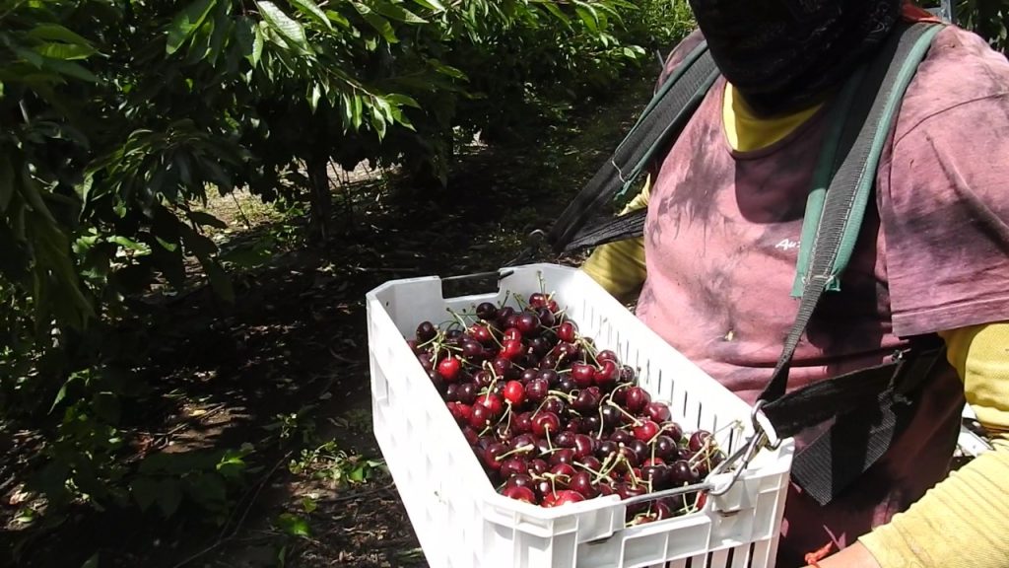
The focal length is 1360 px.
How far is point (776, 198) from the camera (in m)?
1.396
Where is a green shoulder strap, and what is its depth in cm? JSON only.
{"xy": [856, 152], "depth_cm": 128.6}
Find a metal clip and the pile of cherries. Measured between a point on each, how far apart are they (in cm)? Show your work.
Metal clip: at (749, 449), depth: about 118.1 cm
Pile of cherries: at (560, 410), depth: about 147.5 cm
Difference across the image: about 15.2 cm
Depth difference = 147.5 - 118.1 = 29.4 cm
Distance = sqrt(difference across the image^2 + depth difference^2) = sqrt(15.2^2 + 29.4^2) = 33.1 cm
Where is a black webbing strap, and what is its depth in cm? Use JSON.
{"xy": [836, 226], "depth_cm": 127.3}
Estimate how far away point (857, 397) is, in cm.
132.0
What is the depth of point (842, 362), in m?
1.355
